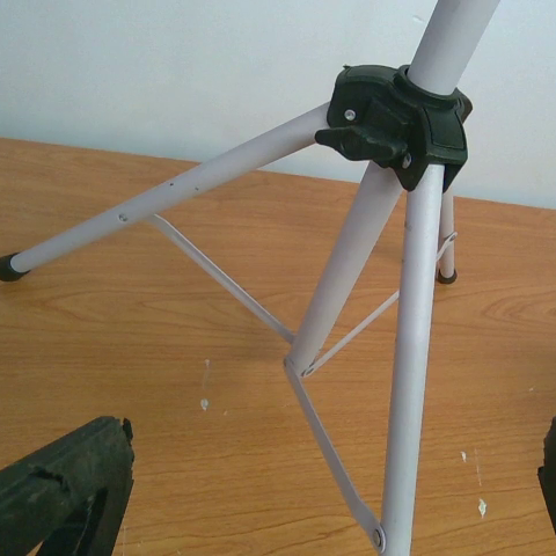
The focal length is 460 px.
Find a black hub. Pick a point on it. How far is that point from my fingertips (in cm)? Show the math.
Where the fingertips would meet: at (335, 445), depth ≈ 9.5 cm
Black hub: at (408, 127), depth ≈ 16.2 cm
Forward = object depth - fingertip depth = 16.2 - 9.5 = 6.7 cm
Right of the fingertips ≈ 2.7 cm
Down from the fingertips ≈ -8.9 cm
Total distance = √(forward² + right² + down²) = √(6.7² + 2.7² + (-8.9)²) = 11.5 cm
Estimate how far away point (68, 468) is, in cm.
7.4
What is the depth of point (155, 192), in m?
0.246
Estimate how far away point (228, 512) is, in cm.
28.5
